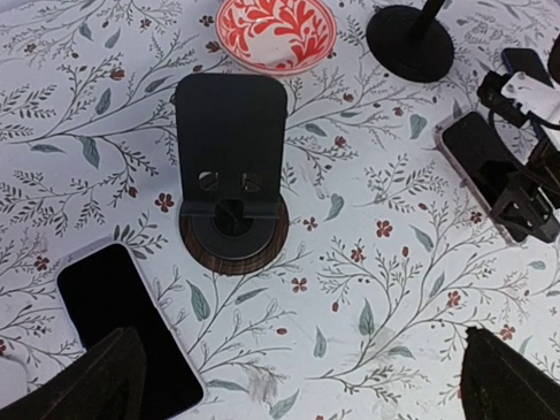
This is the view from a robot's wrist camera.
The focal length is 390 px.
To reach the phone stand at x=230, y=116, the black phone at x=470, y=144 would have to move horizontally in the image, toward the left.
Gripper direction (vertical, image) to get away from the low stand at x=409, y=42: down.
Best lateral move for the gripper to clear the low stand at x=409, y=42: left.
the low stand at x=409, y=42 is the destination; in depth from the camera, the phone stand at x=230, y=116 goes farther
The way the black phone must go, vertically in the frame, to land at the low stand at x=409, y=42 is up.
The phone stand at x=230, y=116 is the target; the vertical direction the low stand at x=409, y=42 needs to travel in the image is down.
